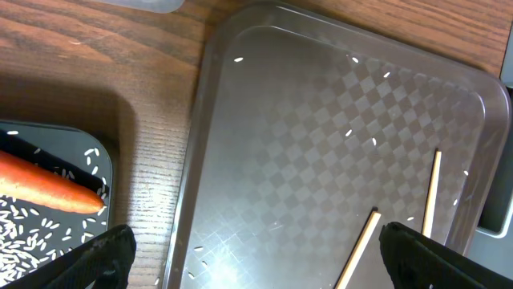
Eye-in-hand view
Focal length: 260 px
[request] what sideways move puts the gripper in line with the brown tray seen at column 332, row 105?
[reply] right: 2.5 inches
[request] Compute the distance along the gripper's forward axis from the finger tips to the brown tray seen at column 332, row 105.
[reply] 5.7 inches
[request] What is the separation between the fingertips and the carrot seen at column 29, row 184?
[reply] 6.5 inches
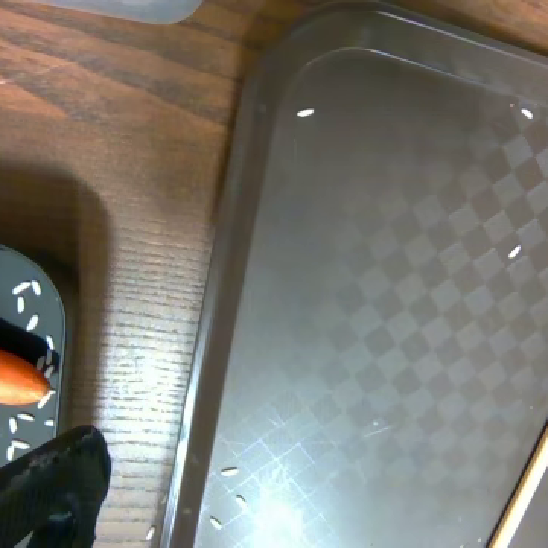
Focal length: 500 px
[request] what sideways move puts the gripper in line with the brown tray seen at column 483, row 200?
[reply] right: 2.5 inches
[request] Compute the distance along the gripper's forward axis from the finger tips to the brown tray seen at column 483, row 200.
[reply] 5.7 inches
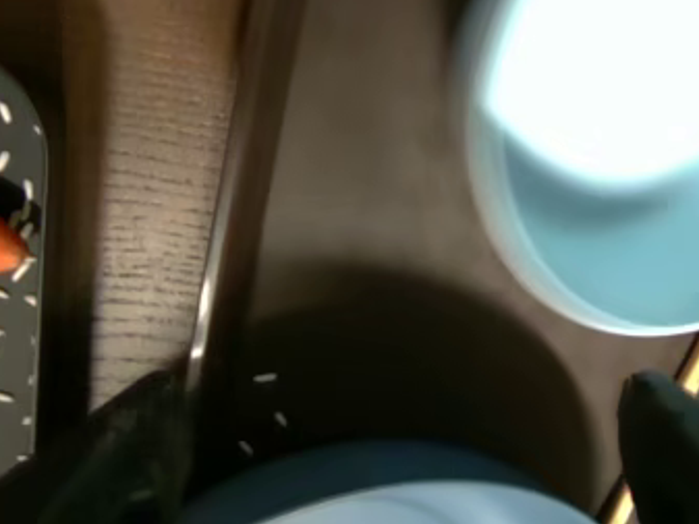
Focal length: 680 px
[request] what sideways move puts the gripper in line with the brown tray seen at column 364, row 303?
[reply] left: 0.5 inches
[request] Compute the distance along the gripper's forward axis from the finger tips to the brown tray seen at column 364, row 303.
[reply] 4.2 inches
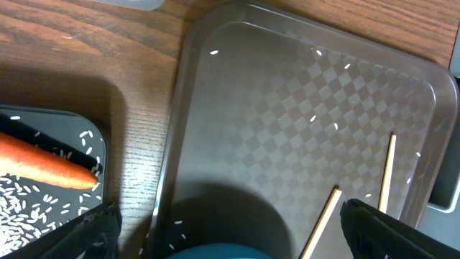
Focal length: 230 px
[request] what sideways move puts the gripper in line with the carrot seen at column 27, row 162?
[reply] left: 5.9 inches
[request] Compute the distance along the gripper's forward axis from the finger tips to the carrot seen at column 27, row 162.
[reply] 2.8 inches
